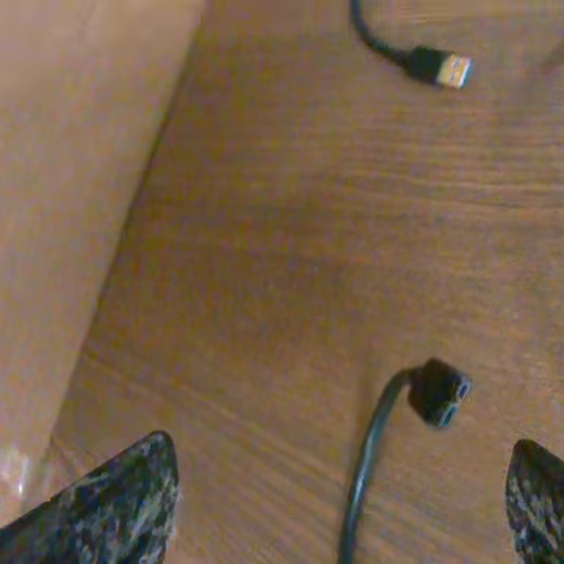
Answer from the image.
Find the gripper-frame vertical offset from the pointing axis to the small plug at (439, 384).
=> down 54mm
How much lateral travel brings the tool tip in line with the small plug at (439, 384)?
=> right 36mm
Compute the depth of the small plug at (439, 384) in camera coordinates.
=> 204mm
